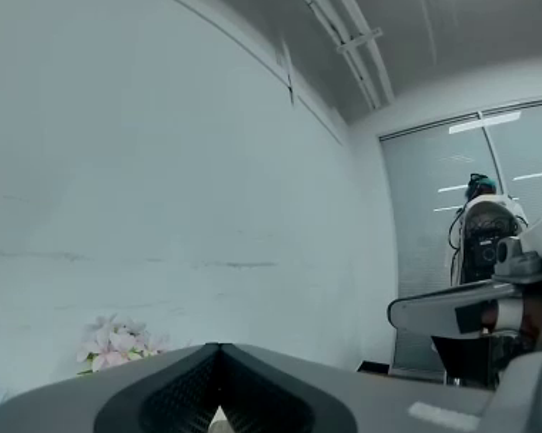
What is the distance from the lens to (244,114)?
2.806 feet

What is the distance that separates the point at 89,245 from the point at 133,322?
0.635ft

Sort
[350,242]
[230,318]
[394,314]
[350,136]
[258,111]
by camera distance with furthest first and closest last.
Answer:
[350,136] → [350,242] → [258,111] → [230,318] → [394,314]

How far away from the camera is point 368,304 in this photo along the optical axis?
1962 millimetres

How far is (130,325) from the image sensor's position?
347mm

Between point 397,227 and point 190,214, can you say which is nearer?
point 190,214

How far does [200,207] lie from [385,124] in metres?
2.377

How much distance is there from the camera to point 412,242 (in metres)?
1.962

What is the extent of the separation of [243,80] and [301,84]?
0.811 meters

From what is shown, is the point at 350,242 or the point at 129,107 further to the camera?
the point at 350,242

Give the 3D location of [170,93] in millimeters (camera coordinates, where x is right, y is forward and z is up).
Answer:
(-283, 571, 387)

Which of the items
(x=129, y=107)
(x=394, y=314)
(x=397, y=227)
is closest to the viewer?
(x=394, y=314)

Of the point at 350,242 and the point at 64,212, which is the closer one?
the point at 64,212

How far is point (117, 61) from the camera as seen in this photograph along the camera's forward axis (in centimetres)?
44.0

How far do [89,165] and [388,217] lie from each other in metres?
2.296

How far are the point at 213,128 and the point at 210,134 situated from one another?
30 millimetres

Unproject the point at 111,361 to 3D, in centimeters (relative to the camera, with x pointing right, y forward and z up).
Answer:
(-23.7, 22.7, -22.6)

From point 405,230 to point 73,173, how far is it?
240.3cm

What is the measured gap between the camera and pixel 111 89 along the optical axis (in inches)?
16.53

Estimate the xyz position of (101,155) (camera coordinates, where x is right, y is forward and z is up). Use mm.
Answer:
(-364, 381, 150)

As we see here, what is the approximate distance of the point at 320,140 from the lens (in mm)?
1532

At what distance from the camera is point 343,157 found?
1.943 meters

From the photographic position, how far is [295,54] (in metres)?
1.698
